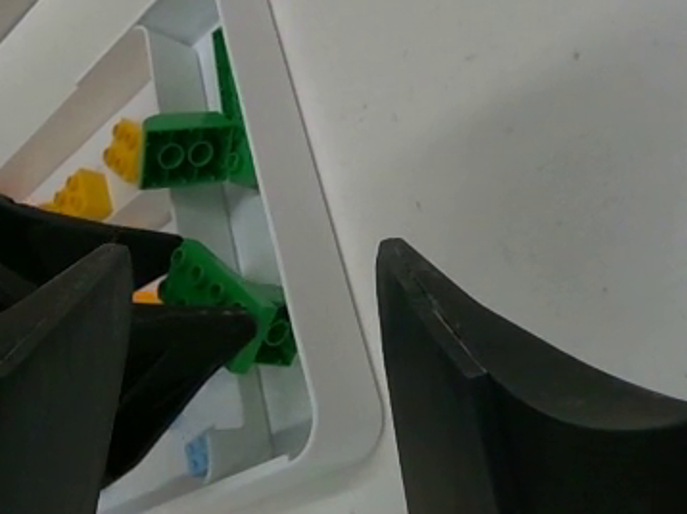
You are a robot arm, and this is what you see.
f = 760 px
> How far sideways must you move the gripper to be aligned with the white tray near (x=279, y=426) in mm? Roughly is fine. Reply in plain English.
The TCP must translate sideways to align with the white tray, by 5 millimetres to the right.
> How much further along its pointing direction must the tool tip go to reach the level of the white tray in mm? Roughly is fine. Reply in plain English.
Ignoring sideways offset, the white tray is ahead of the fingertips along the gripper's pointing direction by 47 millimetres.
